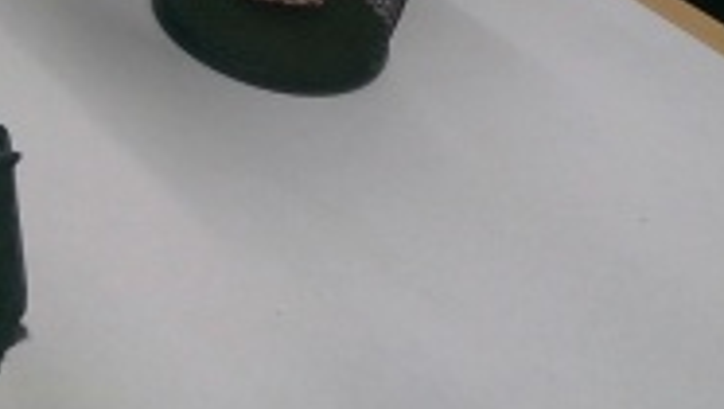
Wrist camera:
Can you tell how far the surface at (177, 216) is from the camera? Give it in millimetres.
Close to 206 millimetres.

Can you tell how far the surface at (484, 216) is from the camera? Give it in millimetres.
Close to 245 millimetres.

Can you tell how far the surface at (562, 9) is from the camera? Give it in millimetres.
Close to 376 millimetres.

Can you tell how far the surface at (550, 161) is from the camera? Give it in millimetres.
Close to 279 millimetres.

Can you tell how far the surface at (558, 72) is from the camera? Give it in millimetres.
Close to 329 millimetres.

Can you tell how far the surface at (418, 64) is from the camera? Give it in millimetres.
Close to 297 millimetres.

